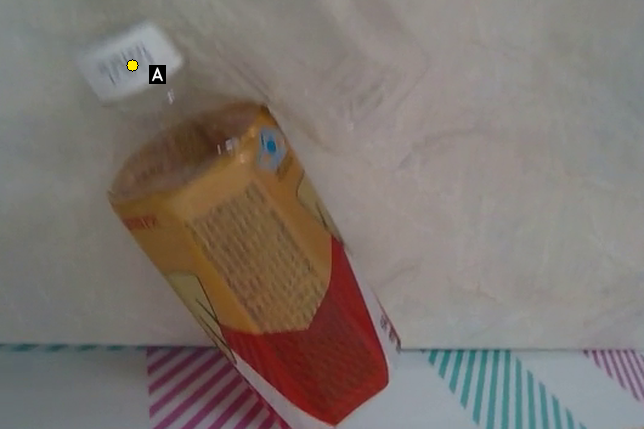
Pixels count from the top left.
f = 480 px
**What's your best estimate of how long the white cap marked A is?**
approx. 0.029 metres

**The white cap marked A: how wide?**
approx. 0.019 metres

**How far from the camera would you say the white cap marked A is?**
approx. 0.151 metres

